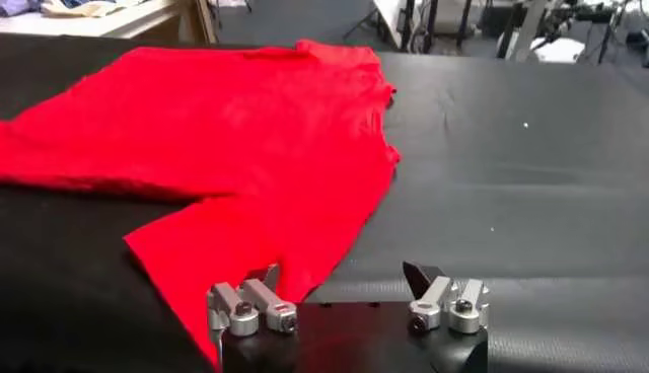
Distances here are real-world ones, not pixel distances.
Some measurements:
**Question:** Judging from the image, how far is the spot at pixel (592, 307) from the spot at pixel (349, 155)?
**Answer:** ~25 centimeters

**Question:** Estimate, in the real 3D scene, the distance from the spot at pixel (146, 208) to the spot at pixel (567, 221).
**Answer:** ~42 centimeters

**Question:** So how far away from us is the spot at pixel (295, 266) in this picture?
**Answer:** ~26 centimeters

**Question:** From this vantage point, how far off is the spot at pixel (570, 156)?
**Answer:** ~44 centimeters

